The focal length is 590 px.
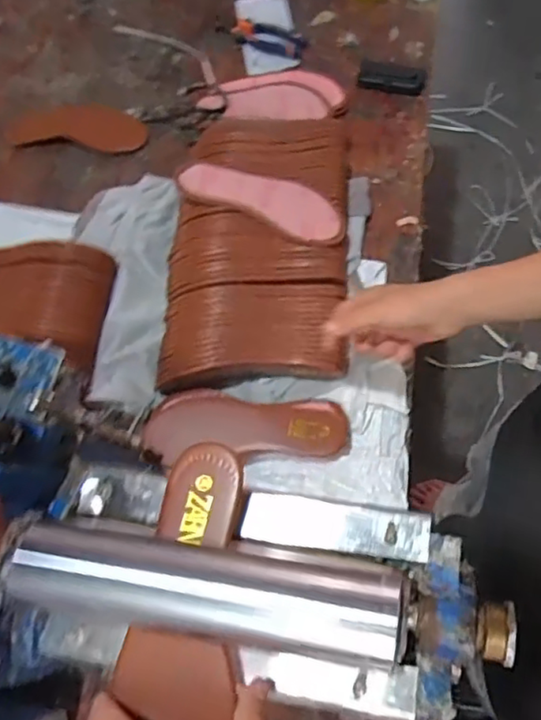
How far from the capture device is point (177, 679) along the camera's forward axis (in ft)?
1.471

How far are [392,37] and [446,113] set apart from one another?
1.025m

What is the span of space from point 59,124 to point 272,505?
0.738 m

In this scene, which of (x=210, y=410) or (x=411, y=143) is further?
(x=411, y=143)

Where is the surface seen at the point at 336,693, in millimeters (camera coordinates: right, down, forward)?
(49, 225, 442)

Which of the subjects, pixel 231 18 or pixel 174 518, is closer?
pixel 174 518

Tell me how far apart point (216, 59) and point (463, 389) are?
0.975m

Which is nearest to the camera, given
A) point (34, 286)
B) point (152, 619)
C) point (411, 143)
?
point (152, 619)

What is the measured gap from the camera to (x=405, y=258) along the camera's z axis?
0.808 metres

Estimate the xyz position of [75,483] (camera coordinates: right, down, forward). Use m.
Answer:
(-0.150, 0.093, 0.517)

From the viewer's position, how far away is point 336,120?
2.778ft

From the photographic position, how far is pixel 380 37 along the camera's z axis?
95.7 centimetres

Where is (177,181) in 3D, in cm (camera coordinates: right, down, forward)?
(-12.0, -23.9, 78.4)

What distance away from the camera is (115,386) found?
29.84 inches

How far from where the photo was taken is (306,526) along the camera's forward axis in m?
0.474

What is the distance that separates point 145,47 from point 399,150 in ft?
1.715

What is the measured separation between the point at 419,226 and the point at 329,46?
1.310ft

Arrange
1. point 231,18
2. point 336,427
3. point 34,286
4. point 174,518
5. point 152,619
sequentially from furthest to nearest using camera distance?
point 231,18 > point 34,286 > point 336,427 > point 174,518 > point 152,619

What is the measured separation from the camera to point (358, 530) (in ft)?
1.495

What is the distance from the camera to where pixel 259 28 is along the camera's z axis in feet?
3.264

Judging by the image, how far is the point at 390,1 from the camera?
97.3cm

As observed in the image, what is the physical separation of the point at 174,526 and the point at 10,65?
3.204 feet

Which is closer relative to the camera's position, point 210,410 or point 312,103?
point 210,410
